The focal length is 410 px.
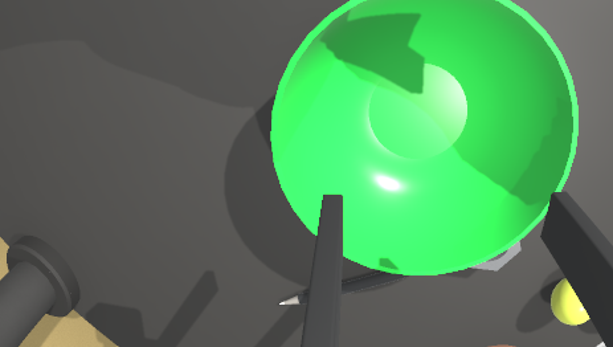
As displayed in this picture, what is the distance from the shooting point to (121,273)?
0.334m

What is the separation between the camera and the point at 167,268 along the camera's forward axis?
12.61 inches

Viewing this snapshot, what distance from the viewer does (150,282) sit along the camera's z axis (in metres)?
0.332

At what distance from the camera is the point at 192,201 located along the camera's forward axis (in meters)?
0.288

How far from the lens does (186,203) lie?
290 millimetres

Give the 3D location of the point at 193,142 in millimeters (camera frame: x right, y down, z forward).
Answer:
(-77, -20, 269)

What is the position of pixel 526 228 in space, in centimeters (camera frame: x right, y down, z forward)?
(11.5, 3.1, 19.1)

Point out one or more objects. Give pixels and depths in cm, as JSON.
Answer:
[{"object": "ball", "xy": [567, 305], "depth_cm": 24.4}, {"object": "pen", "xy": [352, 286], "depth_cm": 28.8}, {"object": "bowl", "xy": [425, 125], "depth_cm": 23.5}]

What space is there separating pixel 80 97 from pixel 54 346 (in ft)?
1.264

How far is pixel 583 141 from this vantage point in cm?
22.6

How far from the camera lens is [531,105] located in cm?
19.5

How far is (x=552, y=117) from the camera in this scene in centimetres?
18.2
